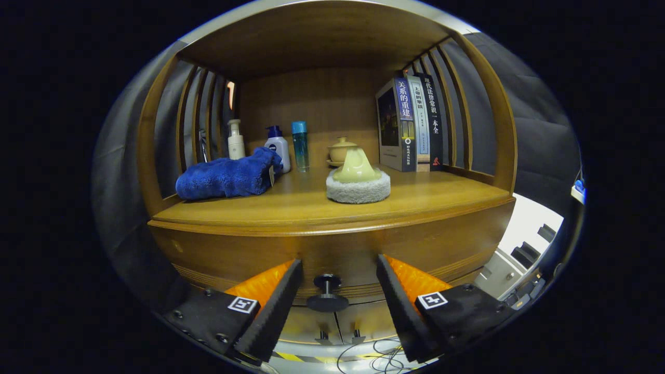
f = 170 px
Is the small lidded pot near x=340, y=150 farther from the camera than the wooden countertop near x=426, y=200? Yes.
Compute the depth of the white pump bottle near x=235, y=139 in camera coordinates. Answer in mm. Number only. 382
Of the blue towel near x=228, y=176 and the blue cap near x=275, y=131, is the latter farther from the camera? Yes.
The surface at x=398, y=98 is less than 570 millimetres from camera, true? Yes.
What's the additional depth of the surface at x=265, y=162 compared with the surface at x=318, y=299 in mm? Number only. 148
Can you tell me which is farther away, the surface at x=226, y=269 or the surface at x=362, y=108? surface at x=362, y=108
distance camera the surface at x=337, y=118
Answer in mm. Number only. 458
